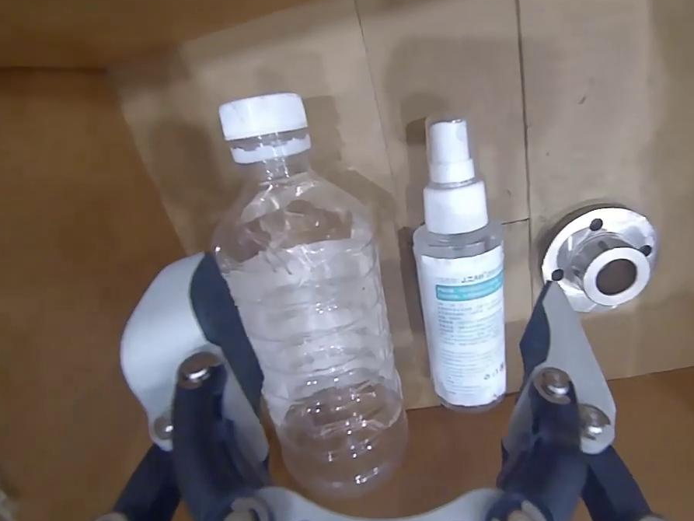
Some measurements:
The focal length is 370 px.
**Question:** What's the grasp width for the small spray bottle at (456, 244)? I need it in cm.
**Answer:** about 3.7 cm

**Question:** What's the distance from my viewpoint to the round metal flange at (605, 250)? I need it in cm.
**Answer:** about 16.4 cm

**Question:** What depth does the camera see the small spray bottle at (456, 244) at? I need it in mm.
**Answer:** about 156 mm

